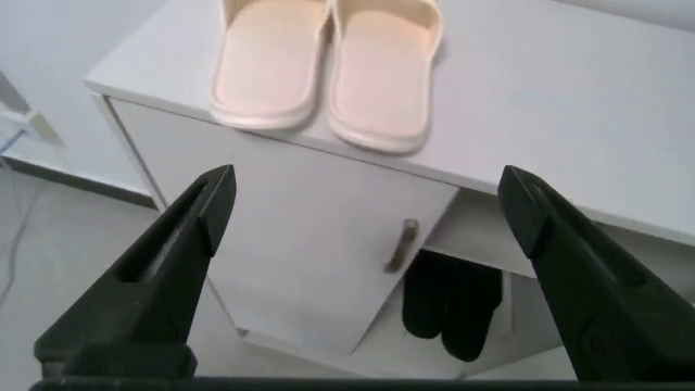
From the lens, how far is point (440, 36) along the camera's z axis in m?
0.305

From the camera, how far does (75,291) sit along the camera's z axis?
30.78 inches

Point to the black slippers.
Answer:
(451, 304)

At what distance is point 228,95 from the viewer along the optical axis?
26.9 cm

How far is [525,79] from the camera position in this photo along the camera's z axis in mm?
325

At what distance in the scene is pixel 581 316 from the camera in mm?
84

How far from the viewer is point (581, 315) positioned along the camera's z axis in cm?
8.4
